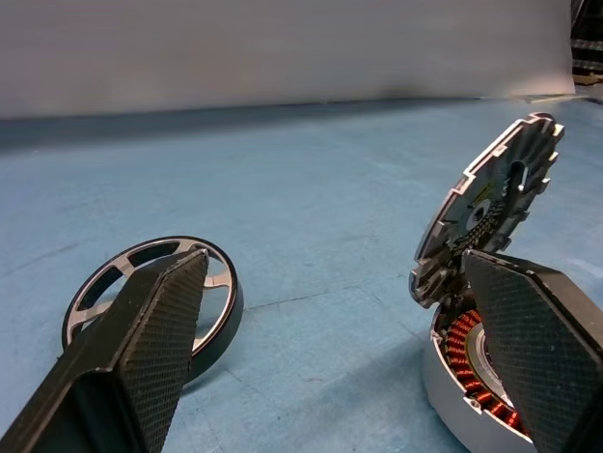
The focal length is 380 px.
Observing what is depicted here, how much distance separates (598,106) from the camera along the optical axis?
0.789m

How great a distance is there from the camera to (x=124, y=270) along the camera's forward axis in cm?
19.5

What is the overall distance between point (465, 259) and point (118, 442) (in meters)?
0.092

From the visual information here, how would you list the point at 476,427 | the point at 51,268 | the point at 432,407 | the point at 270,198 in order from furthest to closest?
the point at 270,198, the point at 51,268, the point at 432,407, the point at 476,427

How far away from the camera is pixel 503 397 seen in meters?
0.147

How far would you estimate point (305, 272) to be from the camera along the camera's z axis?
255mm

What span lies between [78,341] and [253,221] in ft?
0.819

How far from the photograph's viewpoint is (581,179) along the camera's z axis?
43.1 cm

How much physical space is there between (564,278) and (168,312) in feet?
0.265

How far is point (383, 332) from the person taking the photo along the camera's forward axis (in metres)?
0.212

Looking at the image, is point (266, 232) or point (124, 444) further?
point (266, 232)

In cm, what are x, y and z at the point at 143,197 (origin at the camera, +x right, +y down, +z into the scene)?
(-14.2, -2.6, 34.2)

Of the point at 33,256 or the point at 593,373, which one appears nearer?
the point at 593,373

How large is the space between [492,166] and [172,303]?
0.378ft

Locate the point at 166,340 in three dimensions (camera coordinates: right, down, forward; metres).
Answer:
(-0.027, 0.023, 0.077)

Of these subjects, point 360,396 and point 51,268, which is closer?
point 360,396

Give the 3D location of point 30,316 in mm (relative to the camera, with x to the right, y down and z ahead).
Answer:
(-155, 51, 215)

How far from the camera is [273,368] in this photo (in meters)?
0.187

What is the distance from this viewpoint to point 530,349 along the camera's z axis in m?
0.075

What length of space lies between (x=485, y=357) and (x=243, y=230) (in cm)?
19.3

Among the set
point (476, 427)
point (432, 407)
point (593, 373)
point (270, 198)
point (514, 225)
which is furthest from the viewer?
point (270, 198)

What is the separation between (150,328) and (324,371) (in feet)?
0.444

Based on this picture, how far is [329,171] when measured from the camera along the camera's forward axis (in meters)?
0.416
